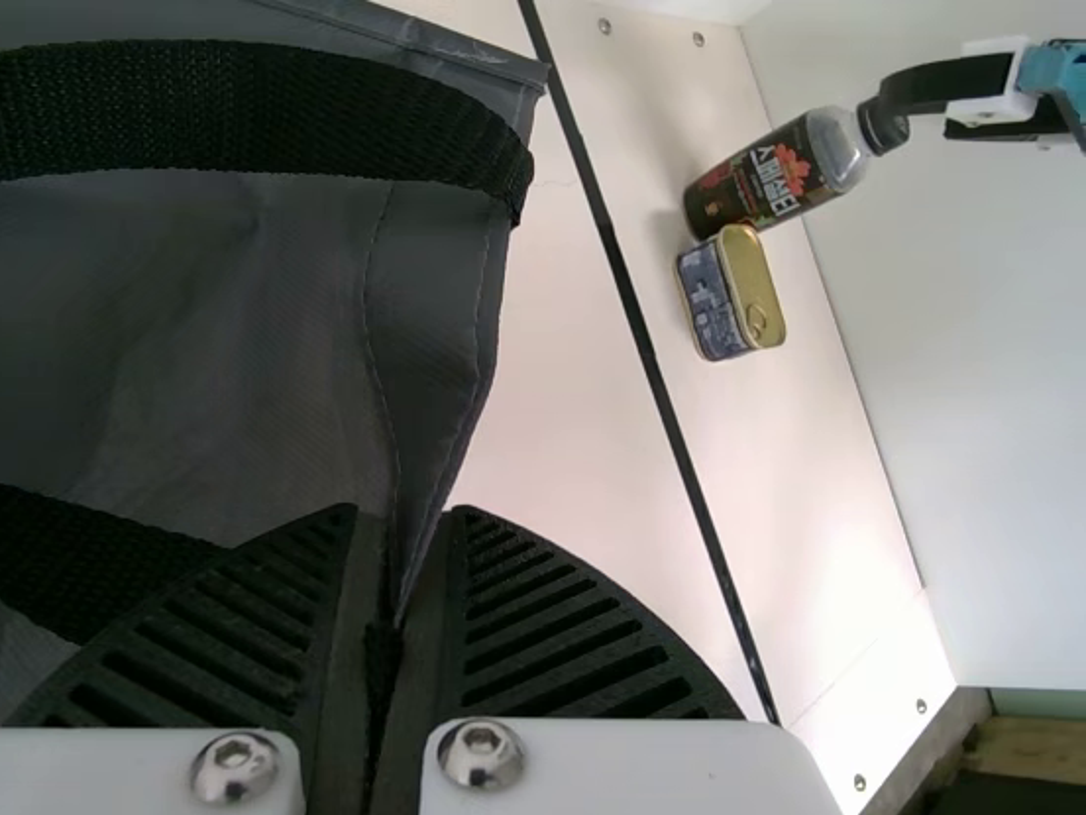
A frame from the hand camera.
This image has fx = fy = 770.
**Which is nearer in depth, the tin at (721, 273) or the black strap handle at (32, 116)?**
The black strap handle.

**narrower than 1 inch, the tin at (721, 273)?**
No.

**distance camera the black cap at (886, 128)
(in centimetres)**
50.9 centimetres.

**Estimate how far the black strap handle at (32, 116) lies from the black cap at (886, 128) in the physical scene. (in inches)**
20.9 inches.

